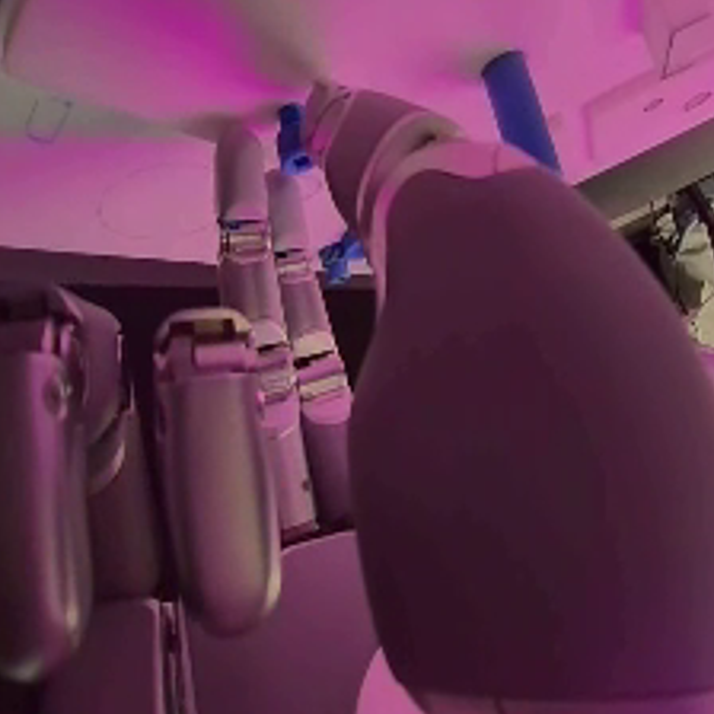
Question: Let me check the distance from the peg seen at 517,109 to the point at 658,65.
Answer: 8.3 cm

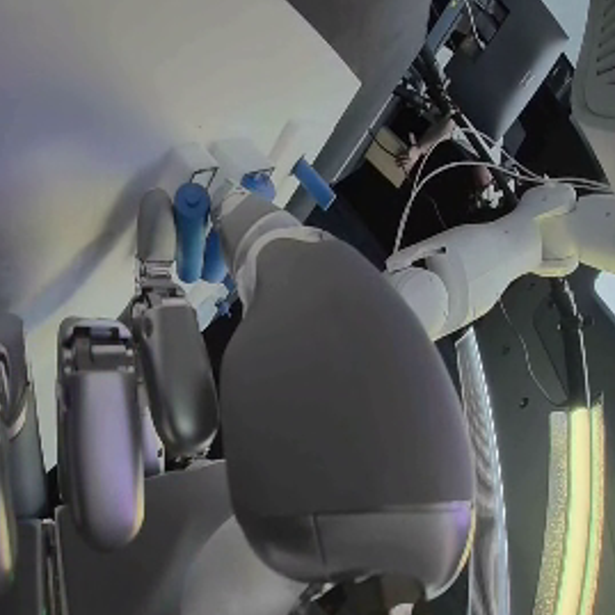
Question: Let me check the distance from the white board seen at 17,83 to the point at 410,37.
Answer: 52.1 cm

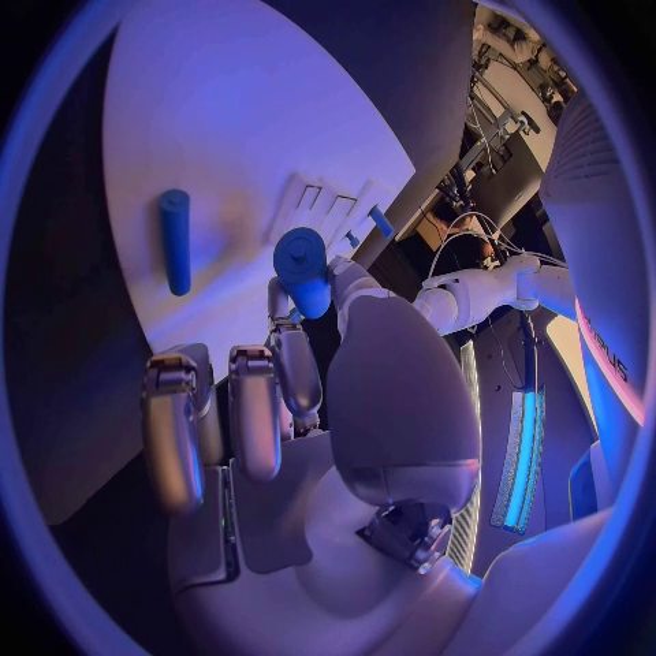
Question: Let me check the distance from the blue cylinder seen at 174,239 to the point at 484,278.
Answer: 54.2 cm

